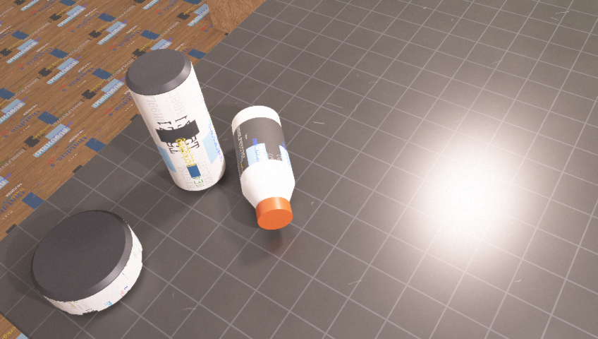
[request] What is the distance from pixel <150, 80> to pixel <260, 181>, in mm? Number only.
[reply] 121
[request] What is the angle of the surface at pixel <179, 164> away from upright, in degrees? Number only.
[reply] 0
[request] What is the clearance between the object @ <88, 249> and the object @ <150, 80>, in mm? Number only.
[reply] 61
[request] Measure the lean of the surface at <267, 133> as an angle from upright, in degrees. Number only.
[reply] 66
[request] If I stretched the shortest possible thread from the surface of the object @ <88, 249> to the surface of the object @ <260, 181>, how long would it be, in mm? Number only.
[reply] 99
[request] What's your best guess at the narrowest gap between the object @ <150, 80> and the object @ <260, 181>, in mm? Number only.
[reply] 13
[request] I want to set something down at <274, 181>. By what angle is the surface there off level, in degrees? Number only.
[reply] 32
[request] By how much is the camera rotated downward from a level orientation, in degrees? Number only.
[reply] 52
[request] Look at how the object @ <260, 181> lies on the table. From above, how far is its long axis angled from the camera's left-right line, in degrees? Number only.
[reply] 79
